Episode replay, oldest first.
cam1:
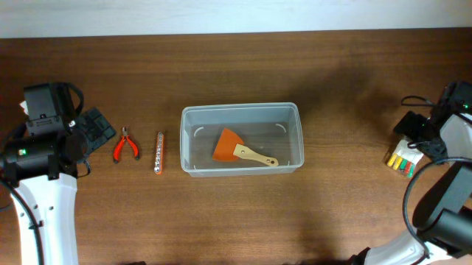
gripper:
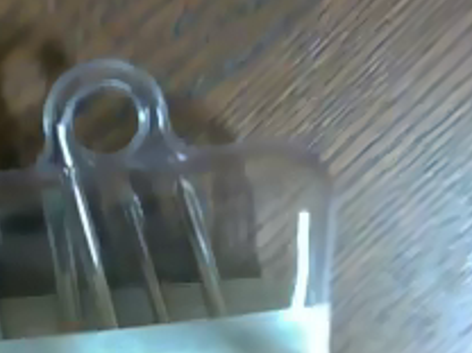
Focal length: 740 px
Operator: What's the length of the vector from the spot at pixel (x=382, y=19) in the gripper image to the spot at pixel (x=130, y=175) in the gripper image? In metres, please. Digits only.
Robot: 0.057
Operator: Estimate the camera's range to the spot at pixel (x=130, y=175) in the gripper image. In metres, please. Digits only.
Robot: 0.142
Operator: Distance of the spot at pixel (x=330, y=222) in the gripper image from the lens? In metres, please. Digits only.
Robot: 0.155
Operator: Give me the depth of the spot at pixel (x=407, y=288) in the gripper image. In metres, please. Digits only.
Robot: 0.160
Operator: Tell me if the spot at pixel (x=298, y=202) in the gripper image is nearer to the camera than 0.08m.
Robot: No
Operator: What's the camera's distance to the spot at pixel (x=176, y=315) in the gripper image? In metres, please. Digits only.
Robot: 0.143
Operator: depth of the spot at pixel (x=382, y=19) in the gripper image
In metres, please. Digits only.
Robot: 0.152
